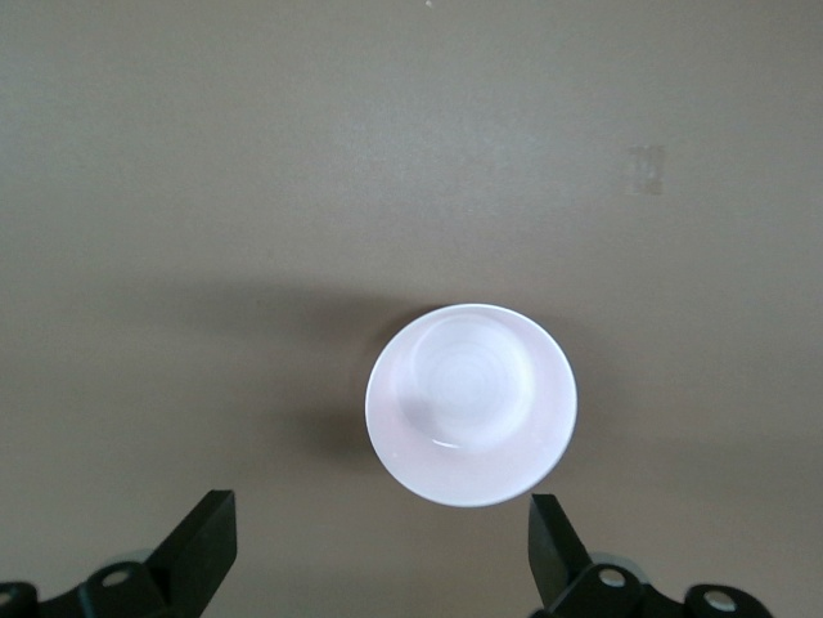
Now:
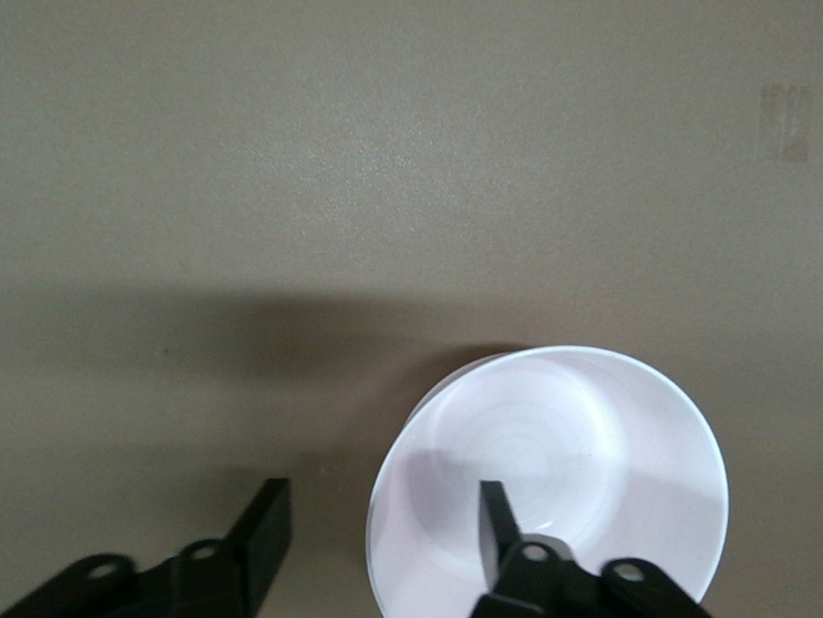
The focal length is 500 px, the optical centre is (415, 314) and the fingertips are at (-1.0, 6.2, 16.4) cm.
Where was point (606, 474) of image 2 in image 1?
[521, 390]
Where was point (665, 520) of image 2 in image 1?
[551, 418]
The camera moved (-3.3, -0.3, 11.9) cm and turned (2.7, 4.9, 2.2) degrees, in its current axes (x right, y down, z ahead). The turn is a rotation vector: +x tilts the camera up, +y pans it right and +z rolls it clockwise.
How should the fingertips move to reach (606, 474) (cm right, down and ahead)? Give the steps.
In image 1: (521, 390)
Lens distortion: small
Corrected for the turn = (521, 390) rotated by (-2.7, -4.9, -2.2) degrees = (481, 410)
Parallax in x = 481 - 606 = -125 px
Pixels from centre = 481 - 415 = 66 px
Depth = (focal length · move right - pixels from centre · move ahead) / parallax = (500 · (-3.3) - 66 · 11.9) / (-125) = (-1650 - 785.4) / (-125) = -2435.4 / (-125) = 19.5 cm
Right of the camera = (x - centre x) · depth / focal length = (606 - 415) · 19.5 / 500 = 7.4 cm
Down from the camera = (y - centre y) · depth / focal length = (474 - 314) · 19.5 / 500 = 6.2 cm
Offset = (right, down, depth) - fingertips = (7.4, 6.2, 19.5) - (-1.0, 6.2, 16.4) = (8.4, 0.0, 3.1) cm
Between the fingers? no
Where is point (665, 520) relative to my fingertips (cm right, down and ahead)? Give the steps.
In image 1: (551, 418)
Lens distortion: small
Corrected for the turn = (551, 418) rotated by (-2.7, -4.9, -2.2) degrees = (511, 436)
Parallax in x = 511 - 665 = -154 px
Pixels from centre = 511 - 415 = 96 px
Depth = (focal length · move right - pixels from centre · move ahead) / parallax = (500 · (-3.3) - 96 · 11.9) / (-154) = (-1650 - 1142.4) / (-154) = -2792.4 / (-154) = 18.1 cm
Right of the camera ≈ 9.2 cm
Down from the camera ≈ 7.5 cm
Offset = (right, down, depth) - fingertips = (9.2, 7.5, 18.1) - (-1.0, 6.2, 16.4) = (10.2, 1.3, 1.7) cm
Between the fingers? no
